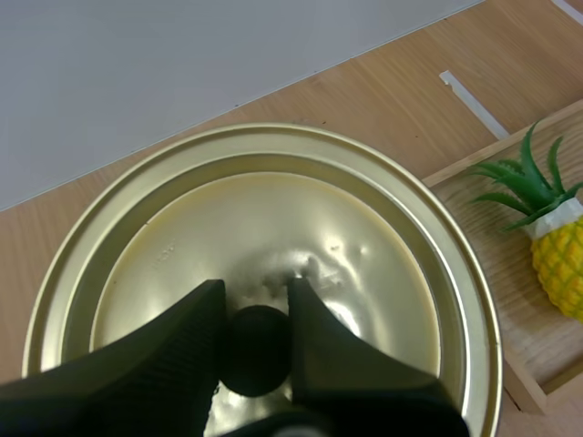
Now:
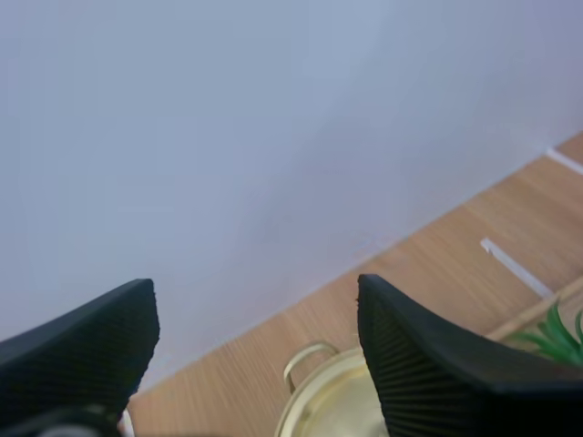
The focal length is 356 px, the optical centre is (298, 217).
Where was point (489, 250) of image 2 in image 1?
[448, 84]
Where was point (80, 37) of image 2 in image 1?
out of view
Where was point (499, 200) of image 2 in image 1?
[467, 29]
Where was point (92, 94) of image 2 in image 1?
out of view
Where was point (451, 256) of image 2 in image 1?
[403, 86]
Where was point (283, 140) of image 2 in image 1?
out of view
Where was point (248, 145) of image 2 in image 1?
out of view
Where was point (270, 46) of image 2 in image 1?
out of view
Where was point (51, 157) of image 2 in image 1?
out of view
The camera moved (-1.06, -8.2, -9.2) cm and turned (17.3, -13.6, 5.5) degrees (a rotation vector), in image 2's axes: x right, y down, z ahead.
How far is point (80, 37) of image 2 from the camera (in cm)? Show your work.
Match in image 1: out of view, so can't triangulate
Depth by eye ≈ 18.2 cm
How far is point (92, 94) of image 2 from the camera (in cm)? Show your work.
Match in image 1: out of view, so can't triangulate
Depth by eye ≈ 20.1 cm
